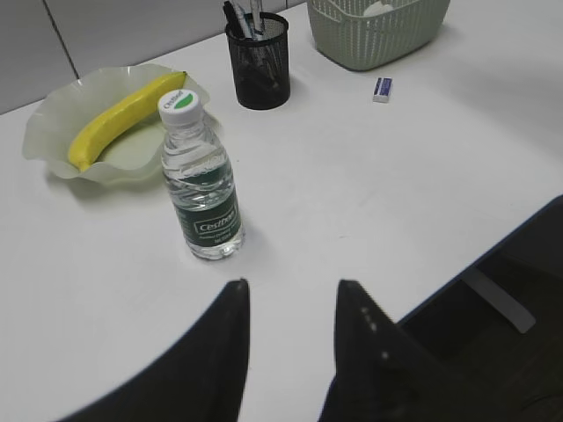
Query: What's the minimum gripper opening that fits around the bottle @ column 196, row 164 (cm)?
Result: 5.3
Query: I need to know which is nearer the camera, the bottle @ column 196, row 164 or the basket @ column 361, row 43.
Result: bottle
